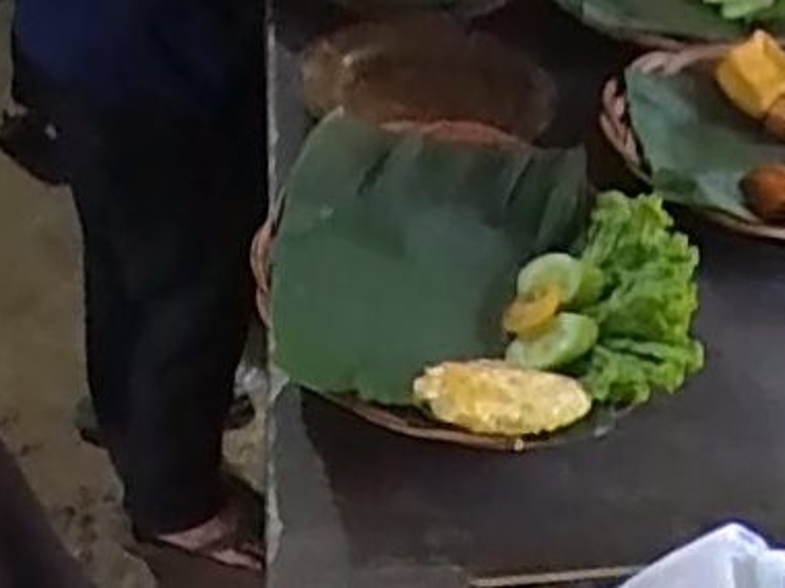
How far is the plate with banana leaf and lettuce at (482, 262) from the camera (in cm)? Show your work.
Opposite edges: (252, 262), (699, 262)
Physical size: about 26.2 cm
Size in pixels = 699 - 252 = 447 px
Focal length: about 1190 px
Depth = focal length * physical size / size in pixels = 1190 * 26.2 / 447 = 69.7 cm
